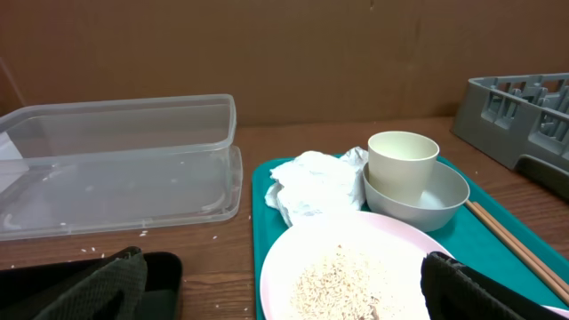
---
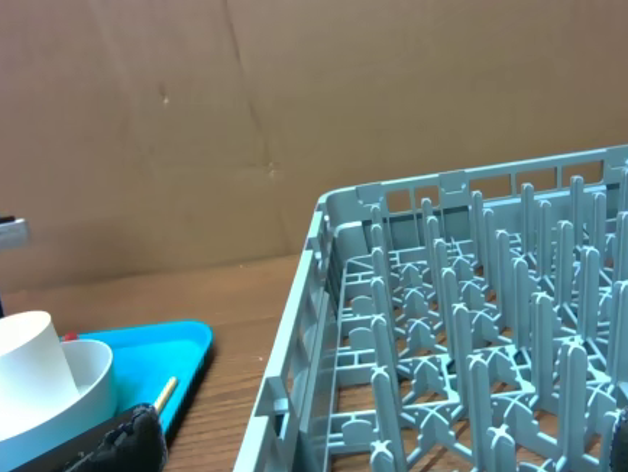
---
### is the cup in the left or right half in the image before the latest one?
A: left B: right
B

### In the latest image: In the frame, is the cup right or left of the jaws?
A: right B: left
B

